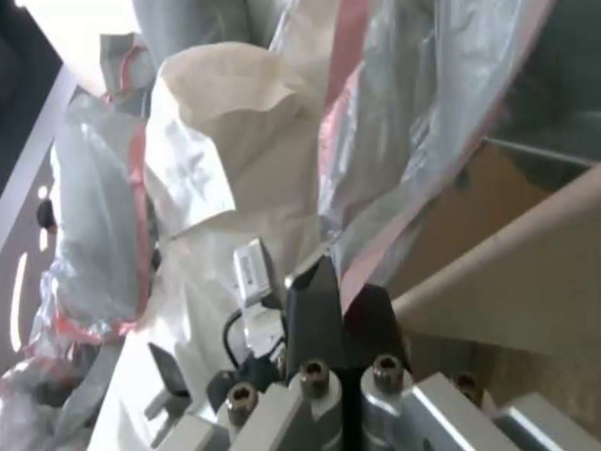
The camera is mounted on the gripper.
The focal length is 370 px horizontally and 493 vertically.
Input: What's the depth of the surface at (136, 232) in this frame?
a: 33.1 cm
b: 72.7 cm
c: 49.1 cm
d: 22.4 cm
Output: c: 49.1 cm
Input: Let me check the distance from the surface at (247, 272) to the surface at (136, 232).
a: 13.3 cm
b: 27.0 cm
c: 6.6 cm
d: 3.2 cm
Output: b: 27.0 cm
Input: Going by depth from the camera, is the surface at (247, 272) the nearer one relative to the surface at (136, 156)?
a: No
b: Yes
Output: b: Yes
